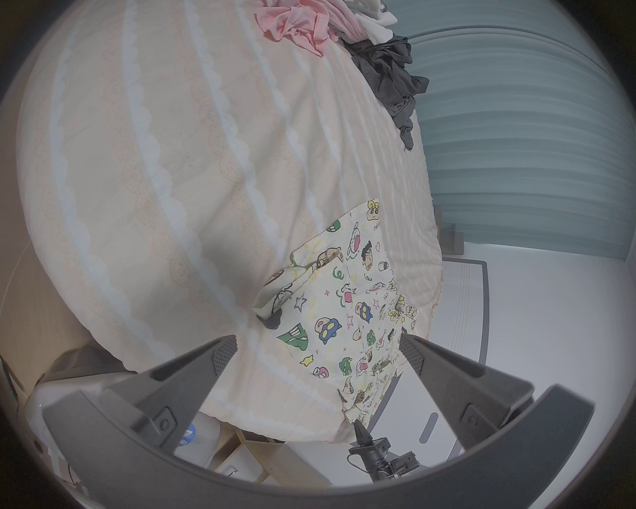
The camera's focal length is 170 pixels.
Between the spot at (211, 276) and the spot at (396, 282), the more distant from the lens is the spot at (396, 282).
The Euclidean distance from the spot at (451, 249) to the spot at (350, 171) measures 144.3 centimetres.
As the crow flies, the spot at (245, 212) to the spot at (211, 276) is 6.7 centimetres.
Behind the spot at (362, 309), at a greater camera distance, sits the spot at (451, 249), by 87.5 centimetres.
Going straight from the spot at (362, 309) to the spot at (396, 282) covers 19.2 centimetres.
